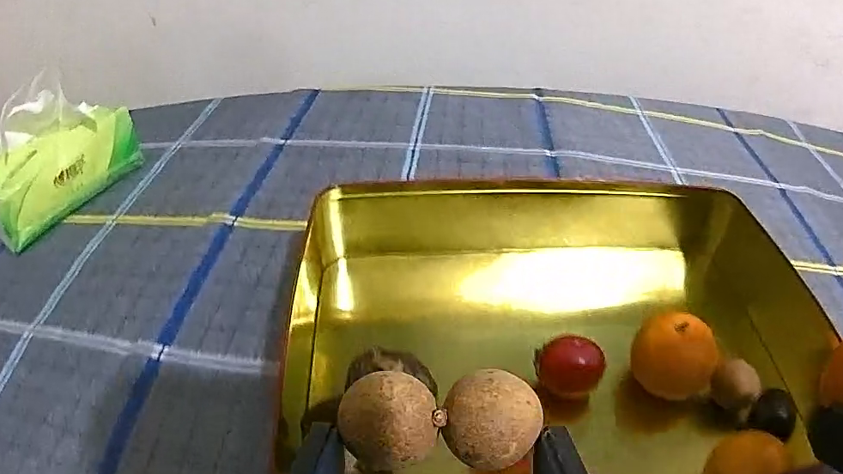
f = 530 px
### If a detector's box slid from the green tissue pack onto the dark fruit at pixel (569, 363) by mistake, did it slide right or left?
right

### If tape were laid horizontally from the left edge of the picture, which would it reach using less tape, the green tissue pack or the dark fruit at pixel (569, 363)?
the green tissue pack

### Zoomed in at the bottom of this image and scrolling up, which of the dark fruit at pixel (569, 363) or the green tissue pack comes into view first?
the dark fruit

